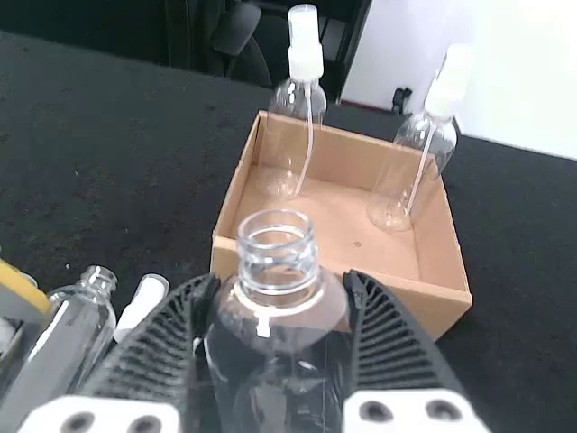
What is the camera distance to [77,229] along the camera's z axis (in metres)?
0.276

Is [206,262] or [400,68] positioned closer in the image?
[206,262]

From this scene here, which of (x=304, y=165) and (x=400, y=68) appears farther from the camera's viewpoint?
(x=400, y=68)

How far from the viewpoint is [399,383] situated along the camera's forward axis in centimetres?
8.7

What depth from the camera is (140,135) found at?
1.133 ft

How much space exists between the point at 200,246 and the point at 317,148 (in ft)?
0.442

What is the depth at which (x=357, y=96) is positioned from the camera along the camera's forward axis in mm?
1560

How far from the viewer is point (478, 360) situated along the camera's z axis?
10.19 inches

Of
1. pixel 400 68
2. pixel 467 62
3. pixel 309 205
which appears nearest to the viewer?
pixel 467 62

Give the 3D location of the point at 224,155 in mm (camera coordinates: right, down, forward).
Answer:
(-50, -49, 348)

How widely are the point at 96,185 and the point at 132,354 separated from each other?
0.239m

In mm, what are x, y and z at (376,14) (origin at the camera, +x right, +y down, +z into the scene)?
(308, -660, 1365)

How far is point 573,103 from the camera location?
0.877 m

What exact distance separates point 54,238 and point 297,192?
17.9 cm

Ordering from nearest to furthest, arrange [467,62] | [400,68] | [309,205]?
[467,62] < [309,205] < [400,68]

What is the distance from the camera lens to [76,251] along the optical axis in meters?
0.265

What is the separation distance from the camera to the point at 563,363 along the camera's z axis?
266 millimetres

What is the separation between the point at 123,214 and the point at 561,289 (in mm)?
330

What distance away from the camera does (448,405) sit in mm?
77

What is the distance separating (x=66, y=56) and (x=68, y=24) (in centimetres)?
35.7

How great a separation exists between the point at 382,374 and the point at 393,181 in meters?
0.250

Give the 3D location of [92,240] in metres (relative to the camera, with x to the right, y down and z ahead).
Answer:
(-0.127, 0.018, 0.272)
